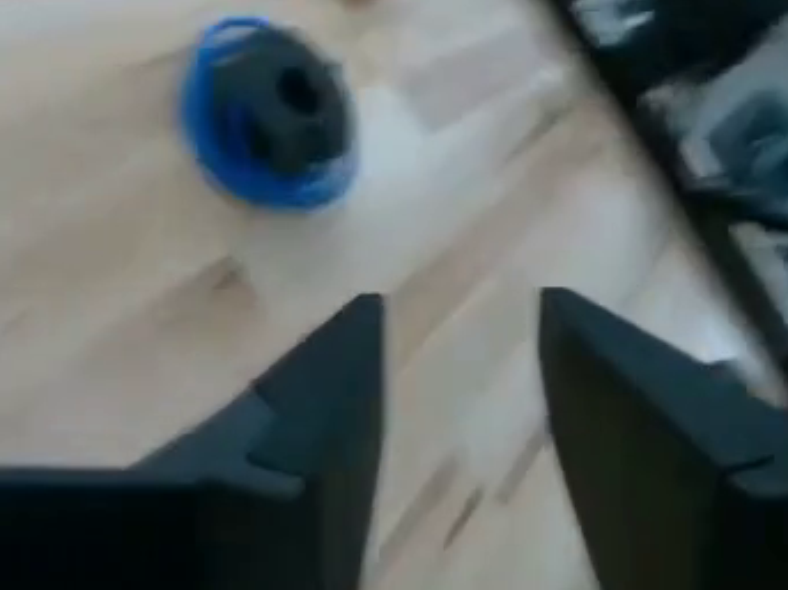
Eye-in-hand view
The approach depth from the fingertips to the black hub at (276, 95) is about 23.4 cm.
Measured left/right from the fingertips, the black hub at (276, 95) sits 5.9 cm to the left.
